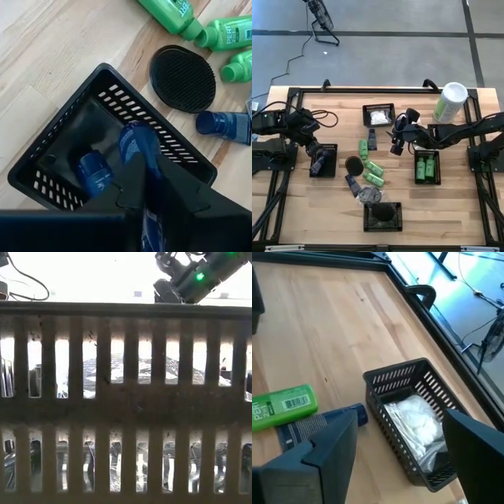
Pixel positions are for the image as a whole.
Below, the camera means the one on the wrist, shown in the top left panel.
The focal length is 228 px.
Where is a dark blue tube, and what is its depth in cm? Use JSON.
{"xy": [224, 126], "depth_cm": 27.1}
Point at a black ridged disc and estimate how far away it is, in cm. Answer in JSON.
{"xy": [183, 79], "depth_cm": 26.8}
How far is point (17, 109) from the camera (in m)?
0.199
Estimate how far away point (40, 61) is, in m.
0.207
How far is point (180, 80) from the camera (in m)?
0.266
